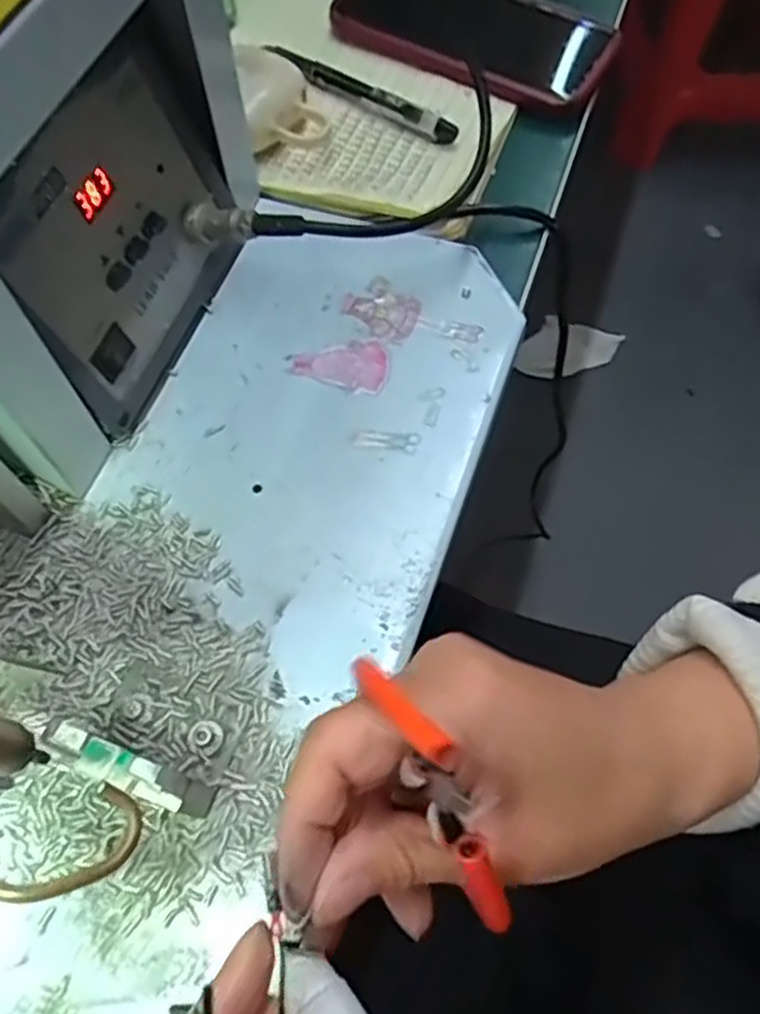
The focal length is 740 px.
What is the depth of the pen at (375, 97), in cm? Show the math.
Edge pixels: (263, 47), (457, 138)
Physical size across the line of sight ≈ 12.1 cm
Size in pixels = √((457 − 263)² + (138 − 47)²) = 214 px
Distance = focal length × physical size / size in pixels = 740 × 12.1 / 214 = 41.8 cm
